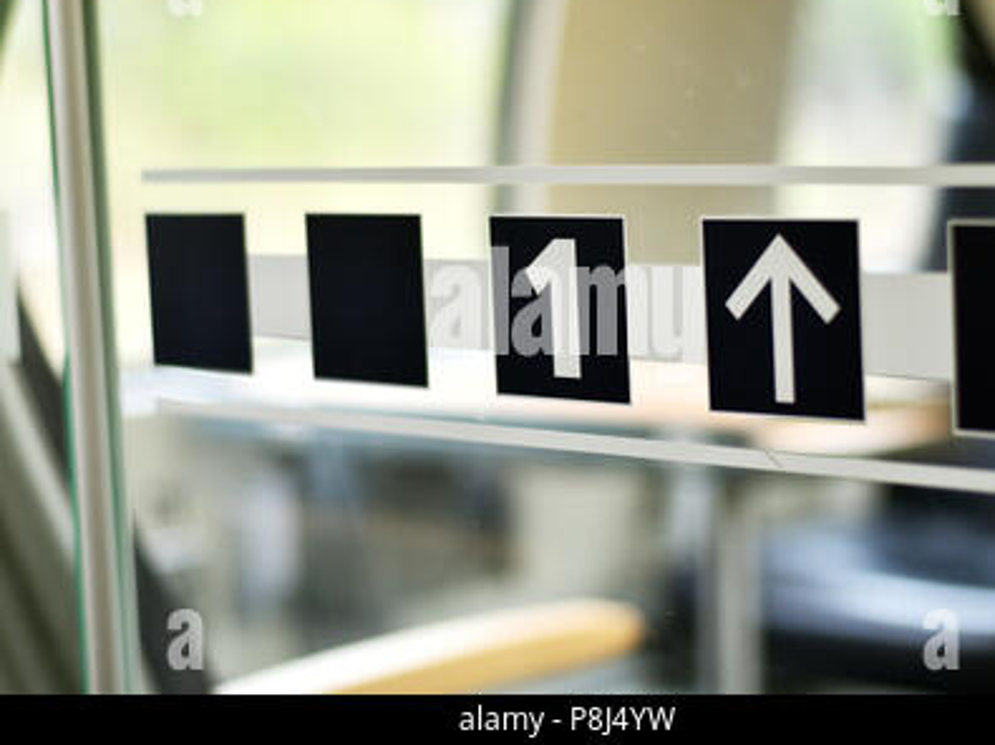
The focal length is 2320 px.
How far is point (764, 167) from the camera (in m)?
0.754
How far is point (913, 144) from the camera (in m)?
0.729
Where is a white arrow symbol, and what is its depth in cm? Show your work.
Position in the image: (782, 283)
Endpoints: (777, 237), (789, 401)
Size in pixels = √((789 - 777)² + (401 - 237)²) = 164 px
Physical size ≈ 5.3 cm
Distance = focal length · physical size / size in pixels = 2320 · 5.3 / 164 = 75.0 cm
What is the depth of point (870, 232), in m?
0.734
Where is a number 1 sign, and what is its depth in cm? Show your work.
Position in the image: (560, 308)
Endpoints: (547, 217), (573, 398)
Size in pixels = √((573 - 547)² + (398 - 217)²) = 183 px
Physical size ≈ 6.2 cm
Distance = focal length · physical size / size in pixels = 2320 · 6.2 / 183 = 78.6 cm
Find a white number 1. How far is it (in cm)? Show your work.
Position in the image: (562, 303)
Endpoints: (552, 240), (570, 376)
Size in pixels = √((570 - 552)² + (376 - 240)²) = 137 px
Physical size ≈ 4.7 cm
Distance = focal length · physical size / size in pixels = 2320 · 4.7 / 137 = 79.6 cm
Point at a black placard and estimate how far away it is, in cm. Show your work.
Position in the image: (784, 318)
Endpoints: (767, 220), (799, 416)
Size in pixels = √((799 - 767)² + (416 - 220)²) = 199 px
Physical size ≈ 6.4 cm
Distance = focal length · physical size / size in pixels = 2320 · 6.4 / 199 = 74.6 cm
